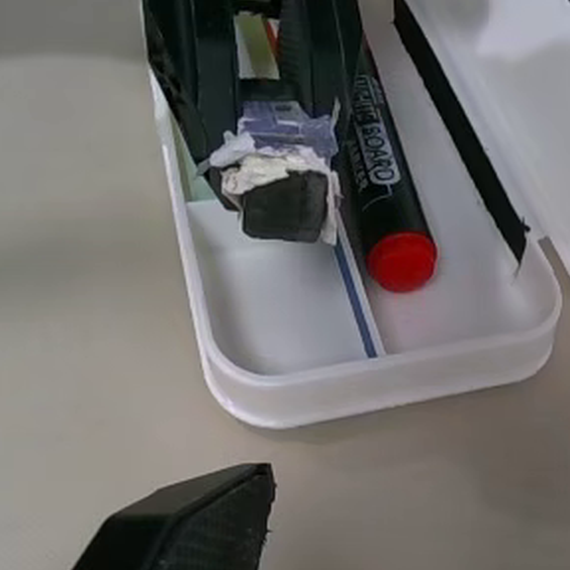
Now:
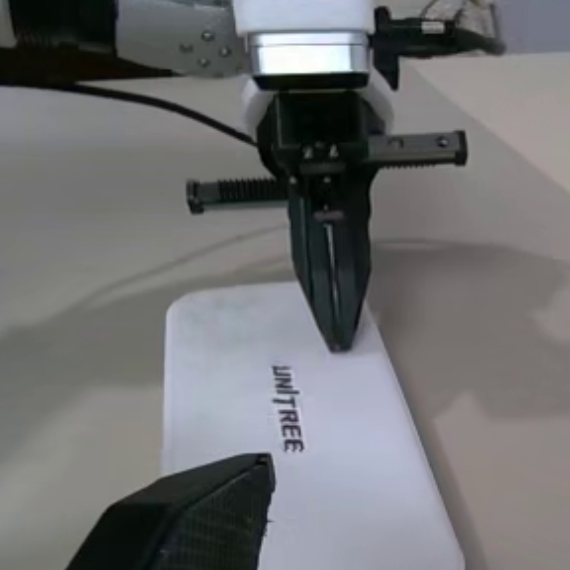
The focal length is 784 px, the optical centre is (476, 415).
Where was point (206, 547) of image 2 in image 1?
on the gripper
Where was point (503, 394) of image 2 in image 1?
hidden
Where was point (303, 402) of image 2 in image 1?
hidden
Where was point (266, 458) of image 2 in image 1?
on the gripper
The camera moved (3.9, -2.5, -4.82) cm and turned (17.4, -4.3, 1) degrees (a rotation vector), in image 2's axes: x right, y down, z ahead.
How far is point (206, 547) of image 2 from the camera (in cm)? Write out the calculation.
In image 1: it moves with the camera, so can't triangulate
Depth by eye ≈ 7.9 cm
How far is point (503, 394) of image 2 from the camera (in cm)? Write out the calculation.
In image 1: hidden, so can't triangulate
Depth by eye ≈ 34.8 cm
